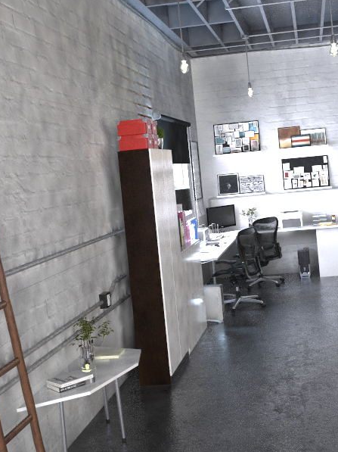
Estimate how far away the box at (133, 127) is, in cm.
586.4
